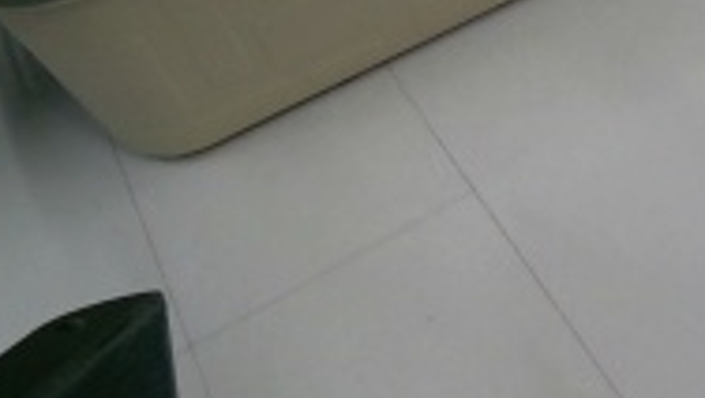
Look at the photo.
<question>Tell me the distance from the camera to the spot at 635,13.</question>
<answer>0.260 meters.</answer>
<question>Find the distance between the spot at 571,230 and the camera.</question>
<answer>0.220 meters.</answer>
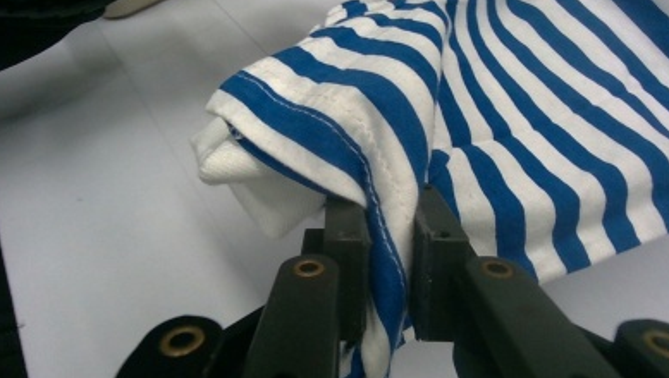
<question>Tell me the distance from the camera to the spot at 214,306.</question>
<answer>0.185 meters.</answer>
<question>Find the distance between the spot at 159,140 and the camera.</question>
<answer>0.244 meters.</answer>
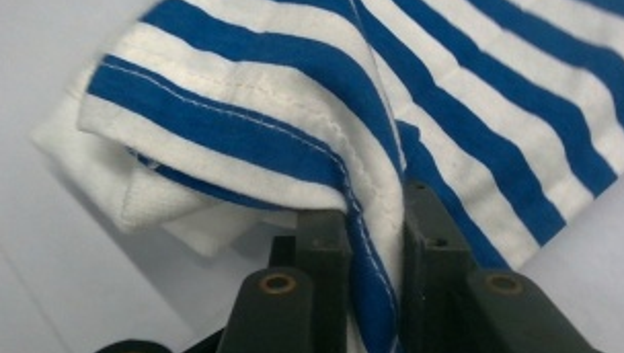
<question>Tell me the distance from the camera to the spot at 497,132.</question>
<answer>0.099 meters.</answer>
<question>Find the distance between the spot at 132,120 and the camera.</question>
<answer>0.089 meters.</answer>
